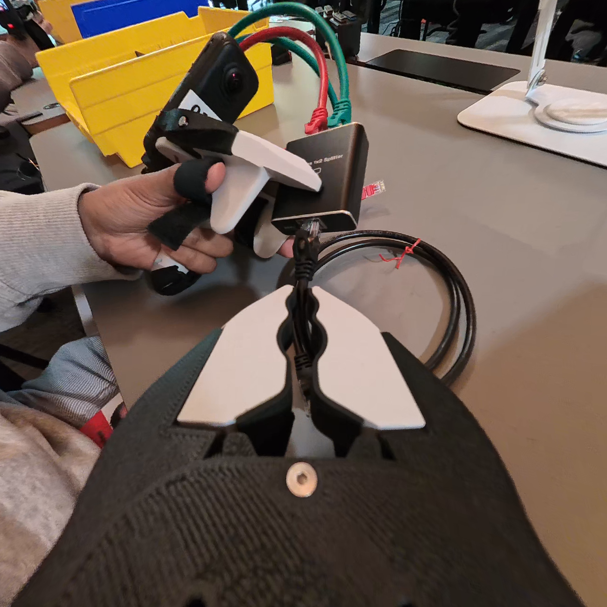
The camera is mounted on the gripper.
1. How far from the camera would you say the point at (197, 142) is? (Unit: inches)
6.3 in
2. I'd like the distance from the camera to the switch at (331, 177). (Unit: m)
0.144 m
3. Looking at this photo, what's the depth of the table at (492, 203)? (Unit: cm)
25.3 cm
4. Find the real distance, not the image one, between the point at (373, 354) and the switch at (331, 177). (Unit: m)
0.106 m
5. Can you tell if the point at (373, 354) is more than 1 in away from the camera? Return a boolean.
true
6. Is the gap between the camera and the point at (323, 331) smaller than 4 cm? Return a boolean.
false
